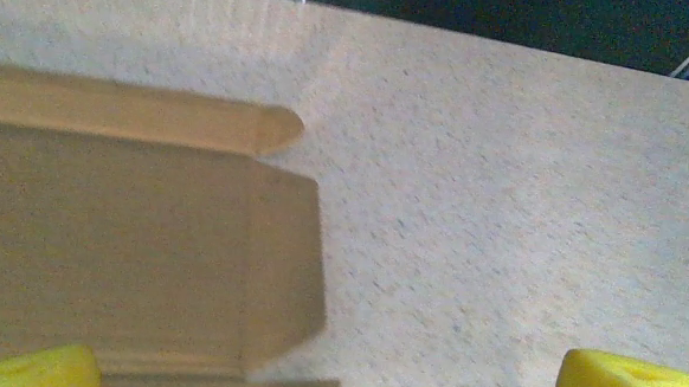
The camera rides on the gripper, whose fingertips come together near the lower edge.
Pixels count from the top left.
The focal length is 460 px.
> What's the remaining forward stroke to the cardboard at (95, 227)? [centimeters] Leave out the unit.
17.3
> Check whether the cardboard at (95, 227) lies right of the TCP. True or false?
false
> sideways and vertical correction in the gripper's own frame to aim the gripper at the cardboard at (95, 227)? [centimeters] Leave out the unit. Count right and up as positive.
[-14.2, -6.8]
